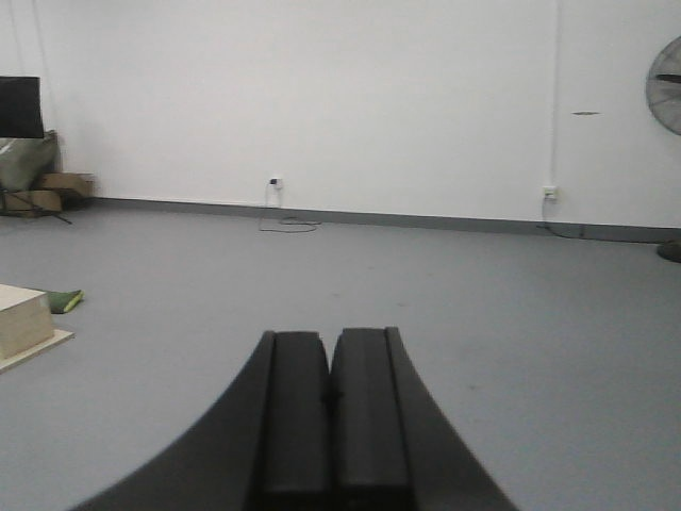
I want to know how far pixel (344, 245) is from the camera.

Estimated at 3422 millimetres.

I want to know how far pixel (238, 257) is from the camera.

Estimated at 3260 millimetres.

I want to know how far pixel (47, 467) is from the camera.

Estimated at 1474 millimetres.

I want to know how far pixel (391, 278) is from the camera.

Estimated at 2799 millimetres.

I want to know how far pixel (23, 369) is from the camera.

Estimated at 2014 millimetres.

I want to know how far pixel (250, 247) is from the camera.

Estimated at 3456 millimetres.

